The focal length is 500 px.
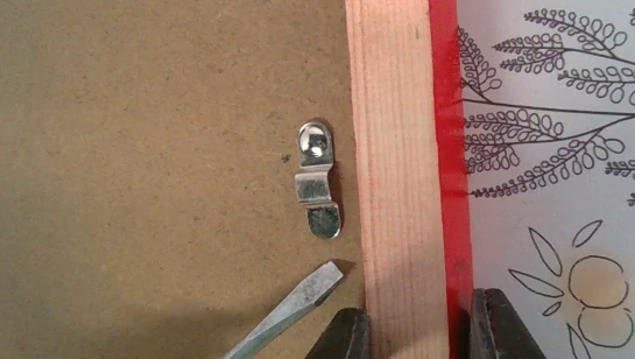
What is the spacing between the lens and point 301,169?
0.102 meters

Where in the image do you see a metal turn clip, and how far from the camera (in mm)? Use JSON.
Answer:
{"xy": [318, 178], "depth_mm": 98}

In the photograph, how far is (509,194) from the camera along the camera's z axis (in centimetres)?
9.4

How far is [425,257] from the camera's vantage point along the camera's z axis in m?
0.082

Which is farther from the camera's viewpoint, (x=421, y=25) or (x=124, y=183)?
(x=124, y=183)

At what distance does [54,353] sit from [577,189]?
0.137 metres

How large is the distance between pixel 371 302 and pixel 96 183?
0.260 feet

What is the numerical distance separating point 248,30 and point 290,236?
4.3cm

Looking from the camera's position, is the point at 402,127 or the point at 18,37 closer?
the point at 402,127

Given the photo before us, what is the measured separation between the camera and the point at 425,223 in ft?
0.268

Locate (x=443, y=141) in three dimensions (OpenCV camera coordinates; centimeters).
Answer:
(2.2, -0.6, 8.4)

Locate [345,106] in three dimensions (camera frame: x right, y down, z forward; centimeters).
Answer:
(0.6, -1.4, 9.6)

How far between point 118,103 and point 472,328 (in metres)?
0.094

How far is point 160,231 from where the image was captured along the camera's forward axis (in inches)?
4.79

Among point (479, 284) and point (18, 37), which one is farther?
point (18, 37)

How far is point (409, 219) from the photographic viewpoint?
8.3cm

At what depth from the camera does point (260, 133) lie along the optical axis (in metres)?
0.106

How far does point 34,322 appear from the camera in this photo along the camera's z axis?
147 millimetres
